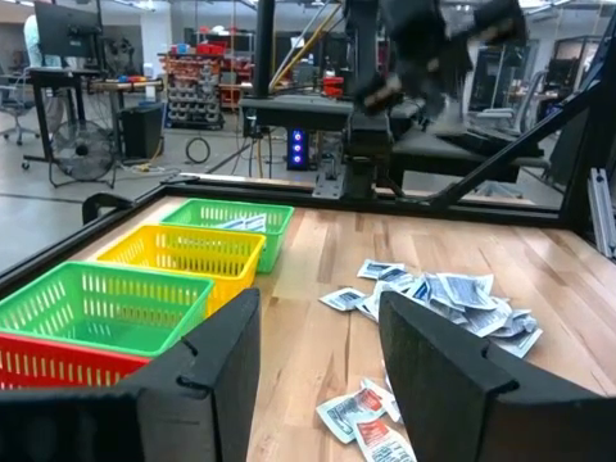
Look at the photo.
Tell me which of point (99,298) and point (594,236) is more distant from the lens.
point (594,236)

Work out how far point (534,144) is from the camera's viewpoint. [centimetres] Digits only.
78

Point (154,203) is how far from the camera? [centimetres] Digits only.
73

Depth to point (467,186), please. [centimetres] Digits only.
79

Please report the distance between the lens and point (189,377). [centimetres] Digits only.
6

